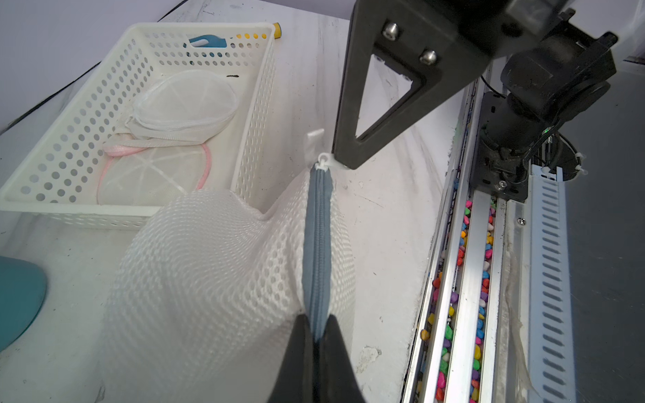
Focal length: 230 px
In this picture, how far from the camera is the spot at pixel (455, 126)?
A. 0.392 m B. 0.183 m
A
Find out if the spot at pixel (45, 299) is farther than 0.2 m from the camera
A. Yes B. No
A
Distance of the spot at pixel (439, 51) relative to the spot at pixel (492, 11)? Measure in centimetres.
2.1 cm.
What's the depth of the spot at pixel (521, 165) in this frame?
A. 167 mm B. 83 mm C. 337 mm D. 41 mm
C
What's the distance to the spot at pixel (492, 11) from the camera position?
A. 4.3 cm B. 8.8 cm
B
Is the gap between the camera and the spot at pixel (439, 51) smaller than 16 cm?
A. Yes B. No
A
